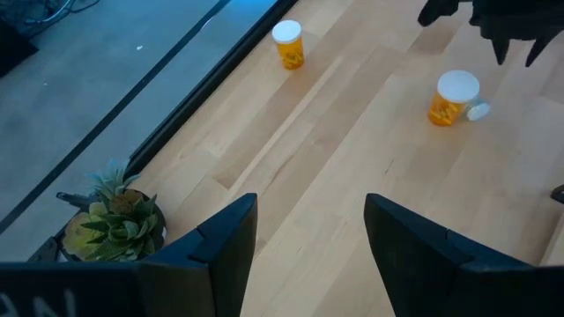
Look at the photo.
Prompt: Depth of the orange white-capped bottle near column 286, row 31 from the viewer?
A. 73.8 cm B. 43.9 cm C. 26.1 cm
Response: B.

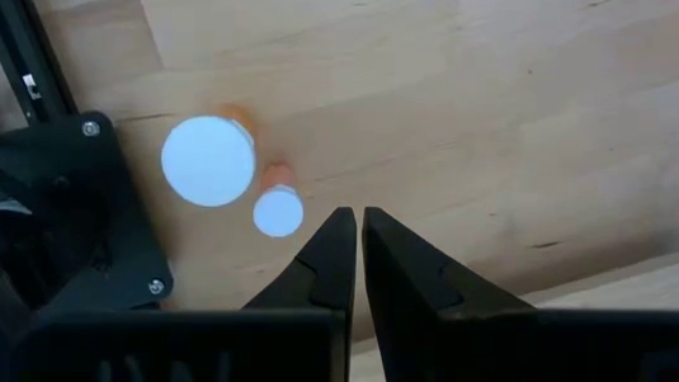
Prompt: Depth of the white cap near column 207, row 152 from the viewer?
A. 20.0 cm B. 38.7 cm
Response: A.

